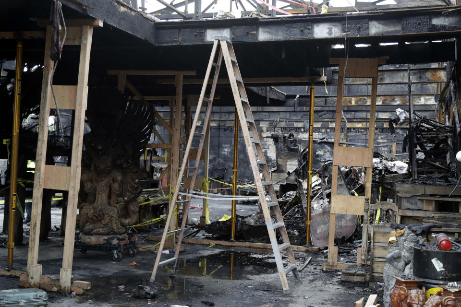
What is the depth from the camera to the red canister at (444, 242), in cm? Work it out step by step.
Edge pixels: (444, 233), (444, 250)
Physical span across the view ≈ 18.5 cm
Span in pixels = 250 − 233 = 17 px
Focal length ≈ 430 px
Depth = focal length × physical span ÷ span in pixels = 430 × 18.5 ÷ 17 = 467.9 cm
